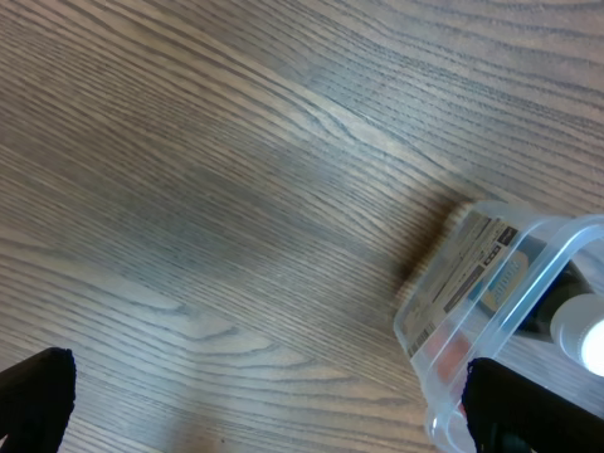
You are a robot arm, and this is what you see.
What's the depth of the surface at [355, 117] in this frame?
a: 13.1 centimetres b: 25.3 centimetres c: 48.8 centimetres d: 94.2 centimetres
b

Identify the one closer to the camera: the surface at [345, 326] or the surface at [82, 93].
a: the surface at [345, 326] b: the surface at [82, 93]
b

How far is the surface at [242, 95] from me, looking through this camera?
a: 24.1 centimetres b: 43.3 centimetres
a

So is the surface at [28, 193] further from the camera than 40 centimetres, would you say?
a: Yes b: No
b

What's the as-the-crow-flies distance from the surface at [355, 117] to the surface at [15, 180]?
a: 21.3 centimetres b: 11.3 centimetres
a

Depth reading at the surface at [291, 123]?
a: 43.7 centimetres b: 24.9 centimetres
b

